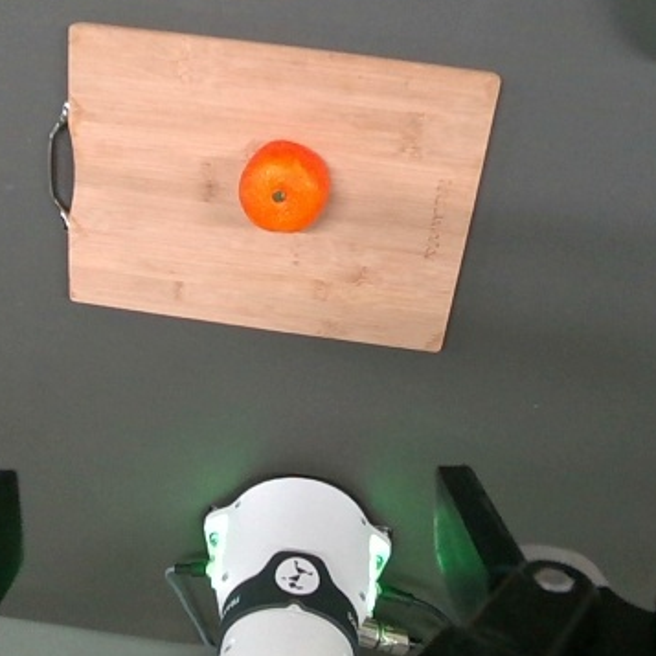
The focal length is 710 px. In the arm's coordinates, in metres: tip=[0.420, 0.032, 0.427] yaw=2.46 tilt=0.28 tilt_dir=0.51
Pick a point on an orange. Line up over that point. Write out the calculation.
Orange: pixel (283, 186)
Spot straight below the gripper: (317, 142)
Offset right in the picture ≈ -0.021 m
Offset up in the picture ≈ -0.020 m
Picture right, in the arm's axes = (cos(yaw), sin(yaw)) = (cos(2.46), sin(2.46)) = (-0.777, 0.630)
Picture up, in the arm's axes = (-sin(yaw), cos(yaw)) = (-0.630, -0.777)
Move = offset right × picture right + offset up × picture up = -0.021 × (-0.777, 0.630) + (-0.020) × (-0.630, -0.777) = (0.029, 0.002) m
Target = tip + move = (0.420, 0.032) + (0.029, 0.002) = (0.449, 0.034) m
Distance to move = √(0.029² + 0.002²) = 0.029 m
Already lined up (within 0.02 m)? 0.029 ≥ 0.02, so no
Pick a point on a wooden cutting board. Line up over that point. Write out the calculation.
Wooden cutting board: pixel (169, 109)
Spot straight below the gripper: (317, 142)
Offset right in the picture ≈ -0.115 m
Offset up in the picture ≈ 0.026 m
Picture right, in the arm's axes = (cos(yaw), sin(yaw)) = (cos(2.46), sin(2.46)) = (-0.777, 0.630)
Picture up, in the arm's axes = (-sin(yaw), cos(yaw)) = (-0.630, -0.777)
Move = offset right × picture right + offset up × picture up = -0.115 × (-0.777, 0.630) + 0.026 × (-0.630, -0.777) = (0.073, -0.093) m
Target = tip + move = (0.420, 0.032) + (0.073, -0.093) = (0.493, -0.061) m
Distance to move = √(0.073² + (-0.093)²) = 0.118 m
Already lined up (within 0.02 m)? 0.118 ≥ 0.02, so no
